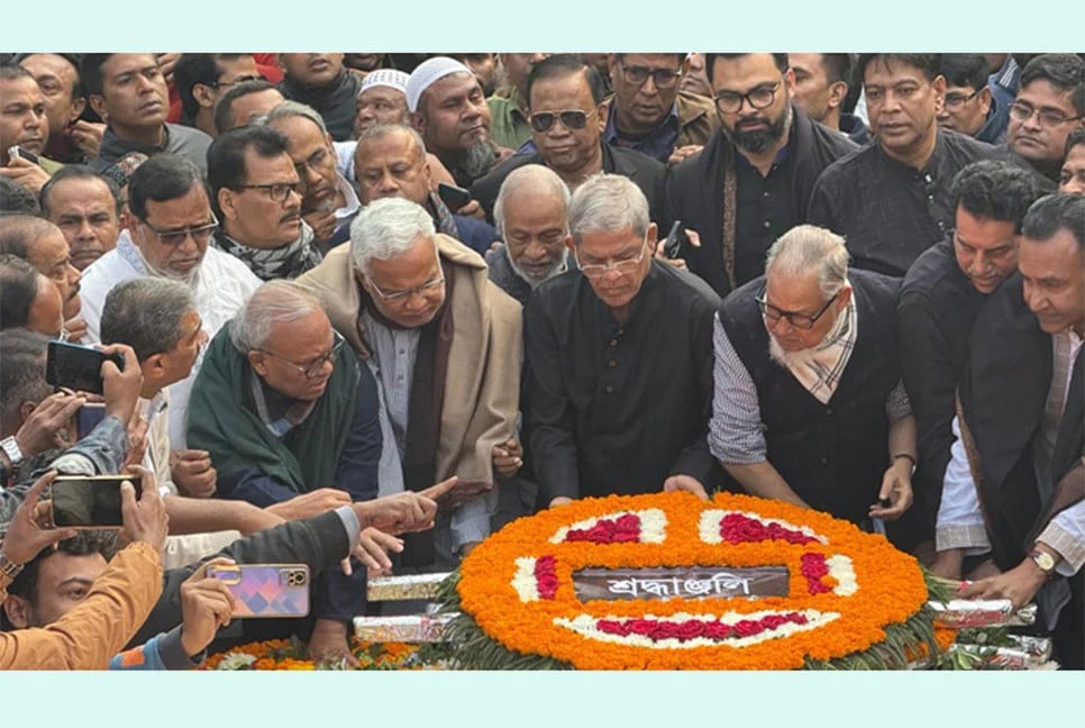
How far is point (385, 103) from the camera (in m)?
10.19
